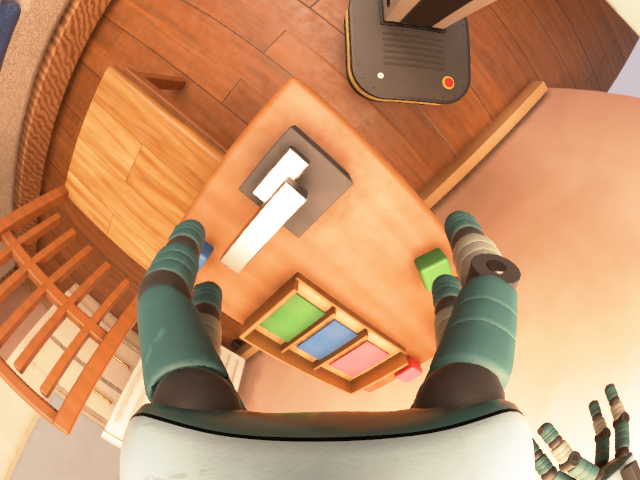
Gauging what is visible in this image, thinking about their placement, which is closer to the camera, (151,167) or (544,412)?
(544,412)

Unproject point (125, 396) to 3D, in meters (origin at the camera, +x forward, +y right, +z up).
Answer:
(0.768, -0.837, -0.673)

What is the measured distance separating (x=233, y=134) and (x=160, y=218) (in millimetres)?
535

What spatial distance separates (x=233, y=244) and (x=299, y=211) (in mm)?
89

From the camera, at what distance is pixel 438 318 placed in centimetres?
10.8

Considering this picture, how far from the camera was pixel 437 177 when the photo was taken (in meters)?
1.104

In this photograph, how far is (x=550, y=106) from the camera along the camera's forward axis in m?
0.753

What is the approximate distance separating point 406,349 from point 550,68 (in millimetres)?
1575

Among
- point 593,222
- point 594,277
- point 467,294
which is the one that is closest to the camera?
point 467,294

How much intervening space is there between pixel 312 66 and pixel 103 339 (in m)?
1.184

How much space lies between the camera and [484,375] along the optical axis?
3.8cm

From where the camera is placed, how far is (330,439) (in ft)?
0.090

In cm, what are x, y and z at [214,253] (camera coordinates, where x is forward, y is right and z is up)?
(40.7, -17.3, -2.2)

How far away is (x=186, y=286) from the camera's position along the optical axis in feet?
0.252

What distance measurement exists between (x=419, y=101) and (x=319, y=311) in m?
0.748

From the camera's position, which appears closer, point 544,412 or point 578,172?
point 544,412

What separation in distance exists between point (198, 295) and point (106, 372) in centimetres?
199.2

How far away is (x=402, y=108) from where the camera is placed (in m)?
0.981

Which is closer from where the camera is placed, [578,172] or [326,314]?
[326,314]

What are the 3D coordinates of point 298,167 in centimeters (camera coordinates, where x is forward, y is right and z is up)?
(27.5, -2.3, 7.8)

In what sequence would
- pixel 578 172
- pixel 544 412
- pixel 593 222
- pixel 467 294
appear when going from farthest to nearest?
pixel 578 172
pixel 593 222
pixel 544 412
pixel 467 294

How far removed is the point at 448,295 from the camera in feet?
0.384

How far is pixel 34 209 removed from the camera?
1.572 ft
